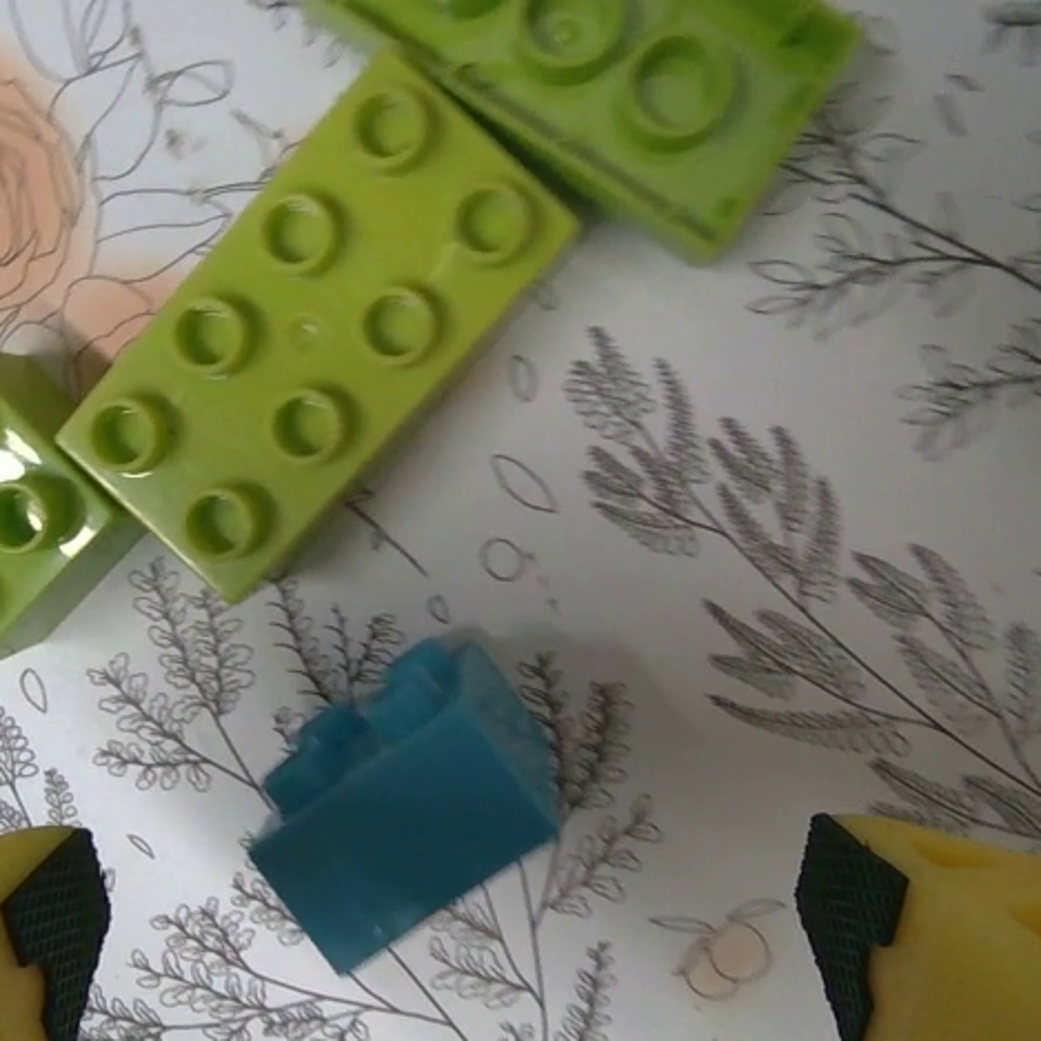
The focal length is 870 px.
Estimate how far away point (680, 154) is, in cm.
11.0
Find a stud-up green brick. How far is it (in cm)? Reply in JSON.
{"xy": [398, 234], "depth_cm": 10.3}
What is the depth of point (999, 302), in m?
0.117
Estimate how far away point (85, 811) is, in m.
0.135
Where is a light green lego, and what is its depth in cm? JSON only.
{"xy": [664, 109], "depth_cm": 10.9}
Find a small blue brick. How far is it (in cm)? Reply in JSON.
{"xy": [413, 793], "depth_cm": 9.7}
